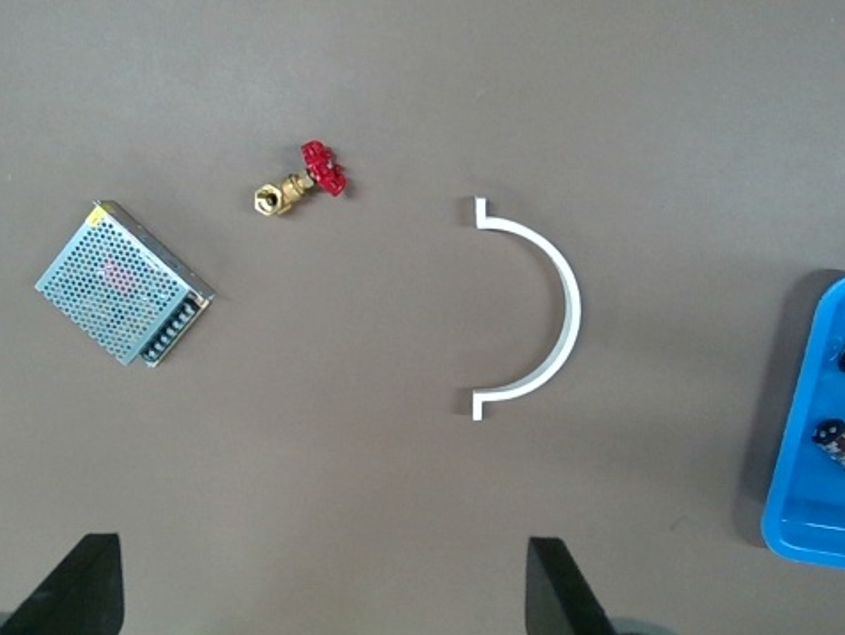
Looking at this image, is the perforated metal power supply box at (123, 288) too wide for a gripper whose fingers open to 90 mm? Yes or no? Yes
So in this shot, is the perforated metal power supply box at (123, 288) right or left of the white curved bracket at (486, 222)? Left
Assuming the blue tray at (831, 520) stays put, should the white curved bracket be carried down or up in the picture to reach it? Down
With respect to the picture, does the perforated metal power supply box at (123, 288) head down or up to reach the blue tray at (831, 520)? Down
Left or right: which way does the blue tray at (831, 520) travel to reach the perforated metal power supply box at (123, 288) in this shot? Left
